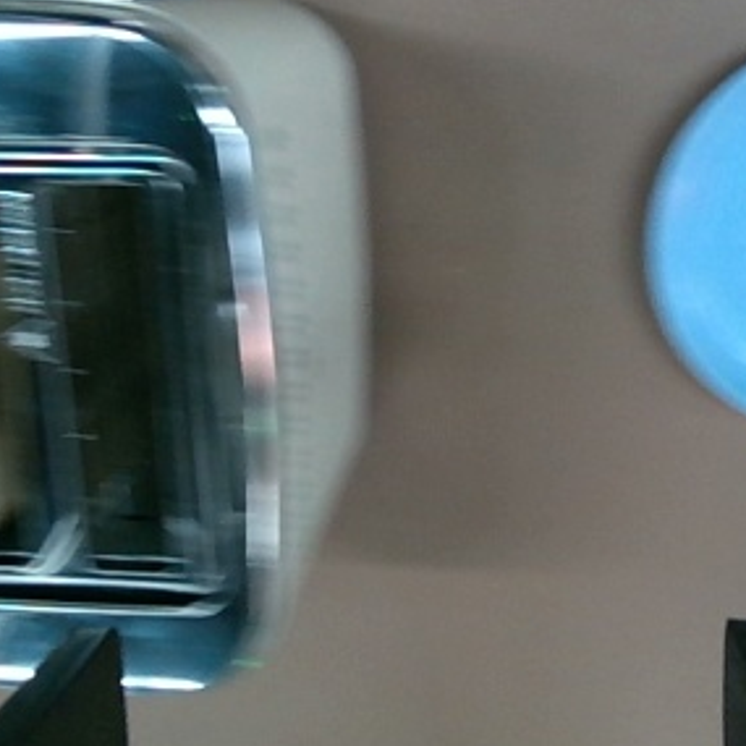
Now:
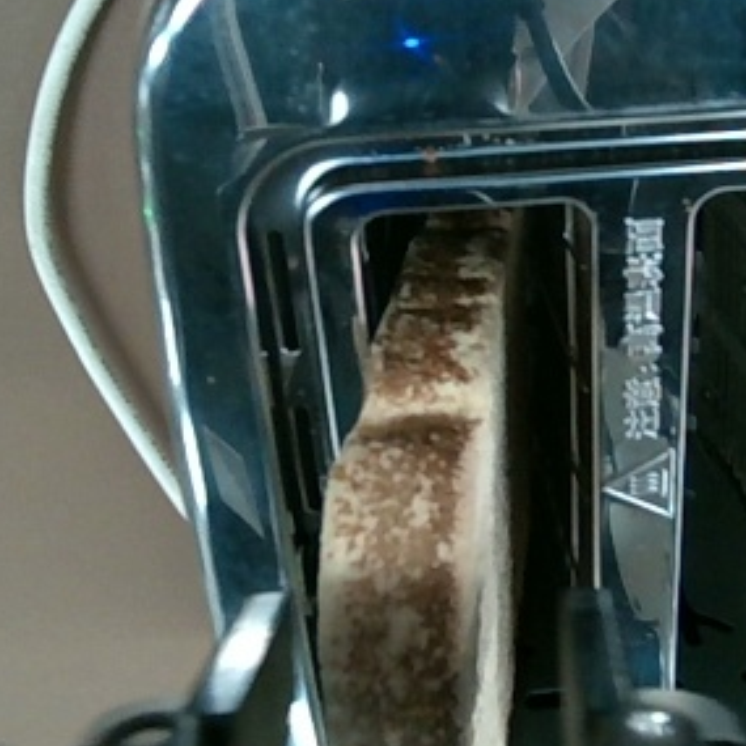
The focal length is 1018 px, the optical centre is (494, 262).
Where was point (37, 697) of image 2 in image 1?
out of view
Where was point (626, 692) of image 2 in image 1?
on the gripper
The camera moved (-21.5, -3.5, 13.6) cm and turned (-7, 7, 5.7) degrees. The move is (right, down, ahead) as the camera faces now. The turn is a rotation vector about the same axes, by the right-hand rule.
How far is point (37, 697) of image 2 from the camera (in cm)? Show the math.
In image 1: out of view, so can't triangulate
Depth by eye ≈ 40.7 cm
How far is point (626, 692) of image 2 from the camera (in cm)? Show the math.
In image 1: it moves with the camera, so can't triangulate
Depth by eye ≈ 12.7 cm
